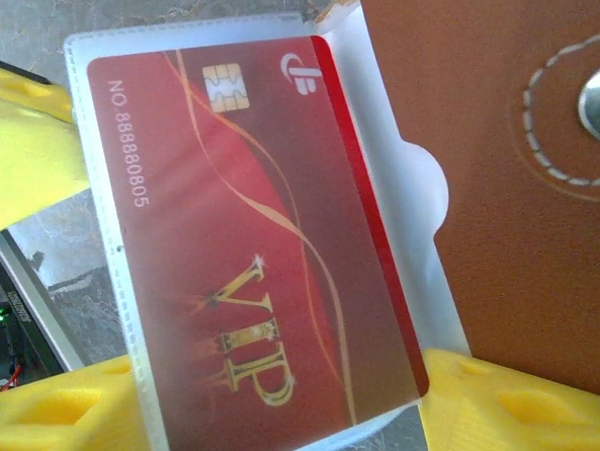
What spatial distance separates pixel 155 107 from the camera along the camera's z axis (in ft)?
0.252

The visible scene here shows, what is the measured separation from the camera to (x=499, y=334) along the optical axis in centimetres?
8.3

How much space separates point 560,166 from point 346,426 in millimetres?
63

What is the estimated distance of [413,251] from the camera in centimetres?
9.5

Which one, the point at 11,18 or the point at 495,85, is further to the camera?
the point at 11,18

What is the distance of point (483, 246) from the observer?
8.3 centimetres

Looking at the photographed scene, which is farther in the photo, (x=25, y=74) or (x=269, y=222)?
(x=25, y=74)

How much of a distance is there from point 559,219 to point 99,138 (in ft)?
0.286

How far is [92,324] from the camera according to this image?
24.9 centimetres

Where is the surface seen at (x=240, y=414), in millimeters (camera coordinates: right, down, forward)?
(-11, 35, 73)

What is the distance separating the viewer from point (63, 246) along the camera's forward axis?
266 mm

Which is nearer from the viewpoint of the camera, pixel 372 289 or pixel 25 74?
pixel 372 289

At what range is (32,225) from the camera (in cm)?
30.5

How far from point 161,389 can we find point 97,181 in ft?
0.131

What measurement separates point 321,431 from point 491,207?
5.5 centimetres

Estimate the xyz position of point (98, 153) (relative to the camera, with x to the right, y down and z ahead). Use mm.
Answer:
(-38, -14, 74)

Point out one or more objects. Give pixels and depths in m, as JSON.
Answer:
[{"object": "brown leather card holder", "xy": [513, 131], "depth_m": 0.076}, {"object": "red VIP credit card", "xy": [260, 232], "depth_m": 0.079}]

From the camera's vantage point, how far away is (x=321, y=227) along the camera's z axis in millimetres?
83
